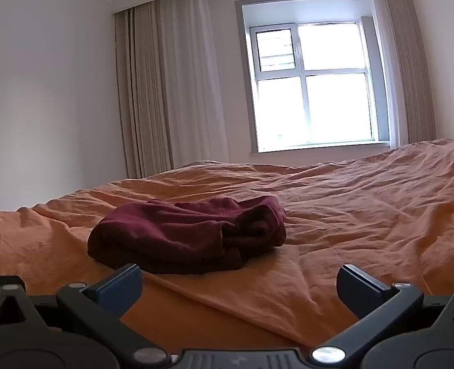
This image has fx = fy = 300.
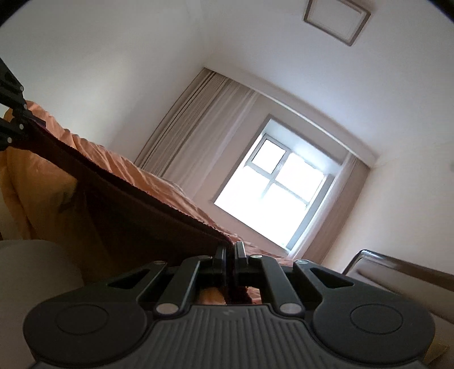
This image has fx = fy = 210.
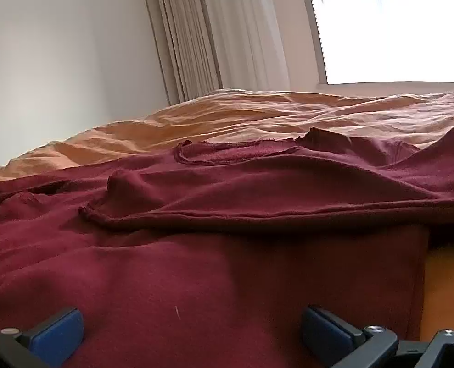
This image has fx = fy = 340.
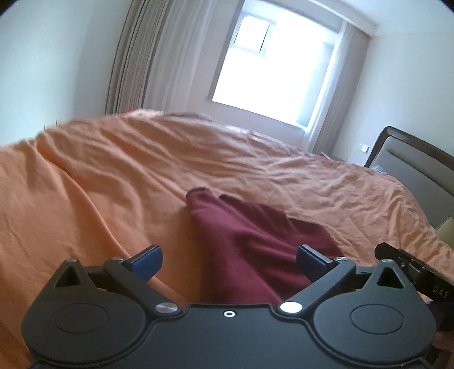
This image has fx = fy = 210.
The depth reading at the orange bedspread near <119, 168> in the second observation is 0.8 m.
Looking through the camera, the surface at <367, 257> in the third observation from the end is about 1.6 m away.
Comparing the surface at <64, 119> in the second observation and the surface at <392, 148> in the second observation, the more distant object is the surface at <392, 148> in the second observation.
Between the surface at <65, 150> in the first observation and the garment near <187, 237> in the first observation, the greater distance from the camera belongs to the surface at <65, 150> in the first observation.
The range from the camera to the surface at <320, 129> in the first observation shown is 3.4 m.
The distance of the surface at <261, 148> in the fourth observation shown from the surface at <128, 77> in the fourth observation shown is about 2.4 m.
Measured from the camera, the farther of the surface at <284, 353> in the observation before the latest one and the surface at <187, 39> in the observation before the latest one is the surface at <187, 39> in the observation before the latest one.
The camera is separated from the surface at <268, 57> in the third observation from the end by 2.3 m.
